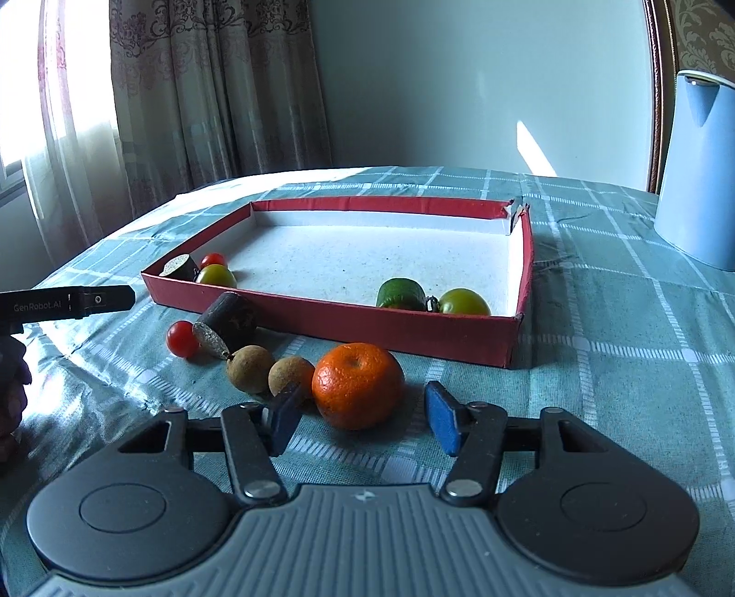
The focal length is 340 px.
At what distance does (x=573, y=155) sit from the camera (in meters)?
0.796

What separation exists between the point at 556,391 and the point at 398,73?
118.9 cm

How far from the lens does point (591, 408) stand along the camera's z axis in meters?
0.143

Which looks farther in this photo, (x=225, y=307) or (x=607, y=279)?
(x=607, y=279)

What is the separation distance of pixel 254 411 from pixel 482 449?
66 mm

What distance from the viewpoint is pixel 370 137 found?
1193 millimetres

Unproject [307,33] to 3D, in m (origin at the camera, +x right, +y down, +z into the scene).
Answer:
(-0.228, -1.097, 1.038)

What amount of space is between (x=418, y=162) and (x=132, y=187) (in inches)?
37.08

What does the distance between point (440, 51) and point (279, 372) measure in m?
1.142

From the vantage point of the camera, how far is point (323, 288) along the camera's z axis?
272mm

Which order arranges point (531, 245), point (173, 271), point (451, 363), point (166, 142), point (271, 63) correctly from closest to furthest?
1. point (451, 363)
2. point (531, 245)
3. point (173, 271)
4. point (166, 142)
5. point (271, 63)

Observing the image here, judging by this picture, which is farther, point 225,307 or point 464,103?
point 464,103

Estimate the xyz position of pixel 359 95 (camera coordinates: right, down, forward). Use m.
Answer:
(-0.019, -0.796, 1.116)

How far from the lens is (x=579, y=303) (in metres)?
0.216

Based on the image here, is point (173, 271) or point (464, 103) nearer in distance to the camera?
point (173, 271)

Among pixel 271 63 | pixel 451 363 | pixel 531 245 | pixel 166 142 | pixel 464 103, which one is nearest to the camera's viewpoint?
pixel 451 363

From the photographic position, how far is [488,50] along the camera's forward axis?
2.546 feet

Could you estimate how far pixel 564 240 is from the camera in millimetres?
298

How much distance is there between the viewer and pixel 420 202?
33.4cm

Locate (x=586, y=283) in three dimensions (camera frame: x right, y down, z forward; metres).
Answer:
(0.177, -0.019, 0.232)

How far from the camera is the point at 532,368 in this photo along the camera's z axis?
6.90 inches

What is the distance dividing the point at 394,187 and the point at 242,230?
0.760 ft

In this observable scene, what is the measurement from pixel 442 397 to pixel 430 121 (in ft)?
3.758
